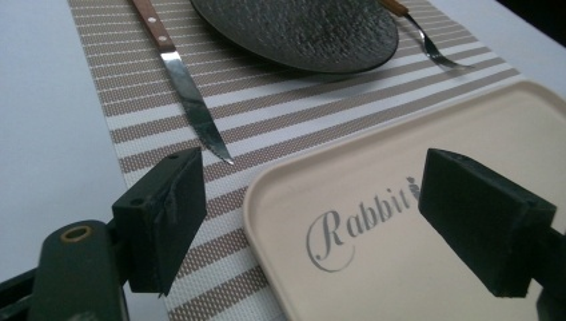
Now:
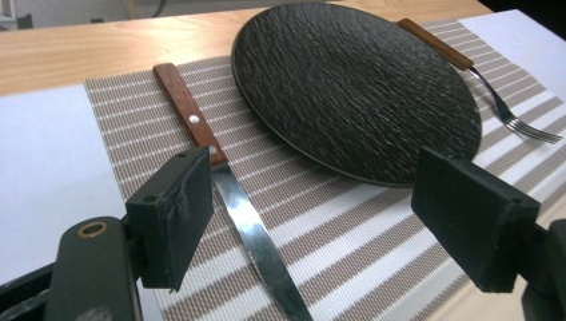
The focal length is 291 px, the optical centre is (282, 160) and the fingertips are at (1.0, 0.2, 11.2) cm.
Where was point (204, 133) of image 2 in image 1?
[159, 28]
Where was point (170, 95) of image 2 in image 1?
[135, 5]
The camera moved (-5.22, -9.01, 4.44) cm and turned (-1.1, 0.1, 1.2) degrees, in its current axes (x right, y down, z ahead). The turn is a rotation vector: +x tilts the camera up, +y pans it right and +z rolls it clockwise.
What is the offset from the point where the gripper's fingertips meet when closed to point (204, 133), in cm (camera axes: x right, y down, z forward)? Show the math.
Match in image 1: (159, 28)
Lens distortion: small
With the camera's turn undone = (159, 28) rotated by (1.1, -0.1, -1.2) degrees = (154, 24)
Shift in y = 24 - 133 = -109 px
Pixels from centre = 24 - 160 = -136 px
Depth = (focal length * move down - pixels from centre * move ahead) / shift = (291 * (-9.01) - (-136) * 4.44) / (-109) = (-2621.91 - (-603.84)) / (-109) = -2018.07 / (-109) = 18.5 cm
Right of the camera = (x - centre x) * depth / focal length = (204 - 282) * 18.5 / 291 = -5.0 cm
Down from the camera = (y - centre y) * depth / focal length = (133 - 160) * 18.5 / 291 = -1.7 cm
Offset = (right, down, depth) - fingertips = (-5.0, -1.7, 18.5) - (1.0, 0.2, 11.2) = (-6.0, -1.9, 7.3) cm
Between the fingers? no
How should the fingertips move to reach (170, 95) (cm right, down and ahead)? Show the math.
Match in image 1: (135, 5)
Lens distortion: small
With the camera's turn undone = (135, 5) rotated by (1.1, -0.1, -1.2) degrees = (130, 1)
Shift in y = 1 - 95 = -94 px
Pixels from centre = 1 - 160 = -159 px
Depth = (focal length * move down - pixels from centre * move ahead) / shift = (291 * (-9.01) - (-159) * 4.44) / (-94) = (-2621.91 - (-705.96)) / (-94) = -1915.95 / (-94) = 20.4 cm
Right of the camera = (x - centre x) * depth / focal length = (170 - 282) * 20.4 / 291 = -7.9 cm
Down from the camera = (y - centre y) * depth / focal length = (95 - 160) * 20.4 / 291 = -4.6 cm
Offset = (right, down, depth) - fingertips = (-7.9, -4.6, 20.4) - (1.0, 0.2, 11.2) = (-8.9, -4.8, 9.2) cm
Between the fingers? no
